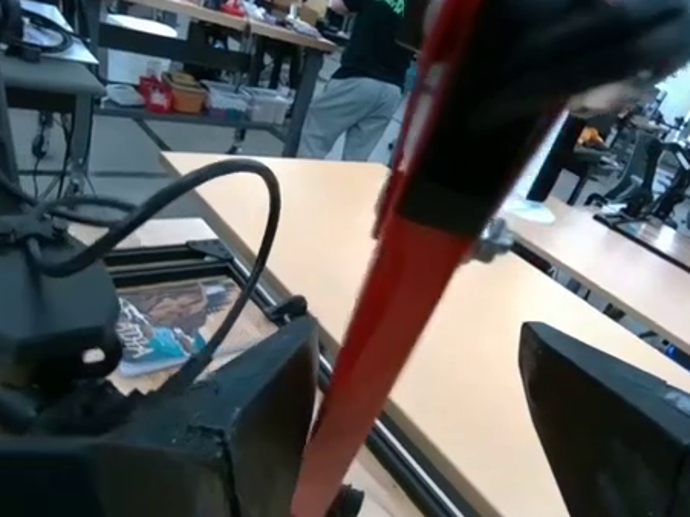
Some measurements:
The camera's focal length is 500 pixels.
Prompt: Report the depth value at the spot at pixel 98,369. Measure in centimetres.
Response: about 29.2 centimetres

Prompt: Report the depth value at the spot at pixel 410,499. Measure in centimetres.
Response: about 57.2 centimetres

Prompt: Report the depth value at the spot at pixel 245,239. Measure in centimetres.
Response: about 98.7 centimetres

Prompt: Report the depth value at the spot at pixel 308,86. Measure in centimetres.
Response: about 316.6 centimetres

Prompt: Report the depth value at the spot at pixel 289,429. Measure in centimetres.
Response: about 8.5 centimetres

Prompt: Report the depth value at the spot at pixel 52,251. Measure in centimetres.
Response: about 26.3 centimetres

